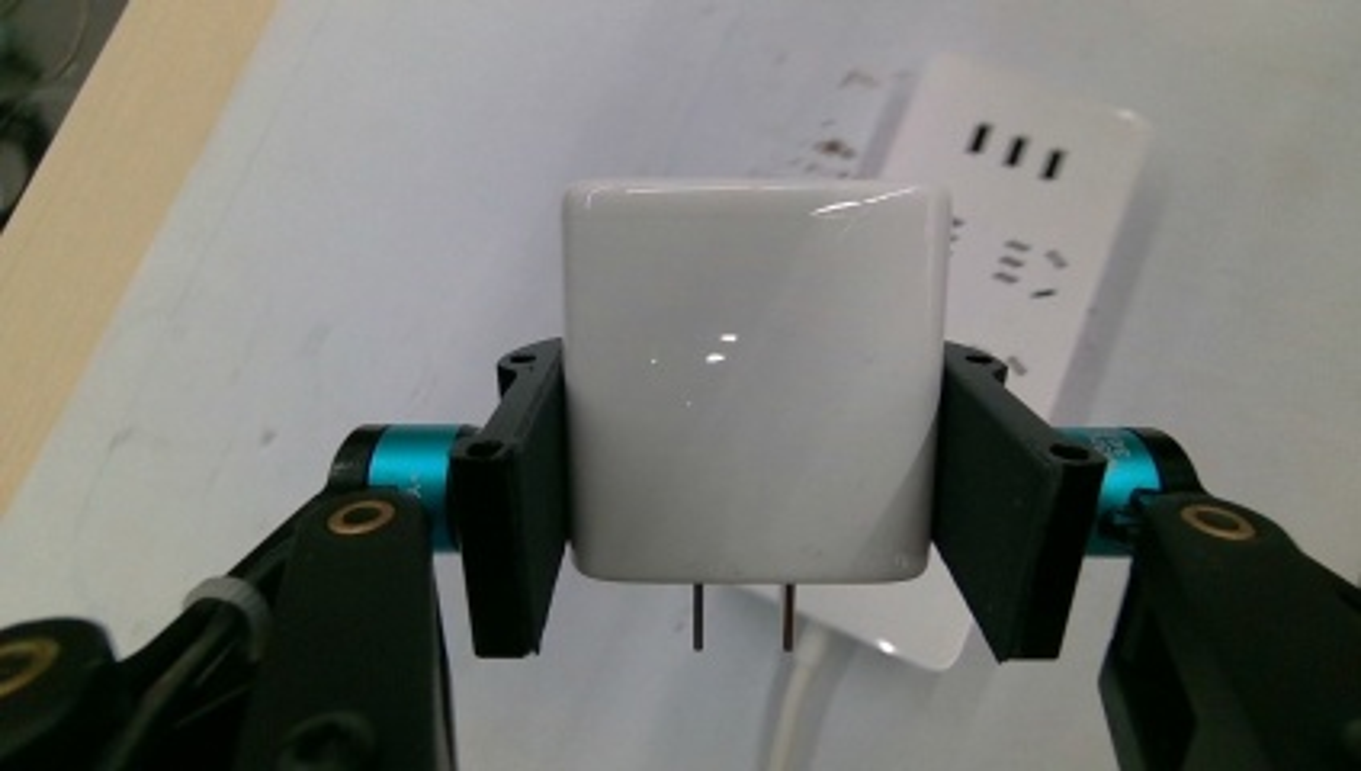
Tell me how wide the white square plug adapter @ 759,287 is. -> It measures about 5 centimeters.
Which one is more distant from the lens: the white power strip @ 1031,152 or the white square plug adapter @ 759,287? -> The white power strip is farther.
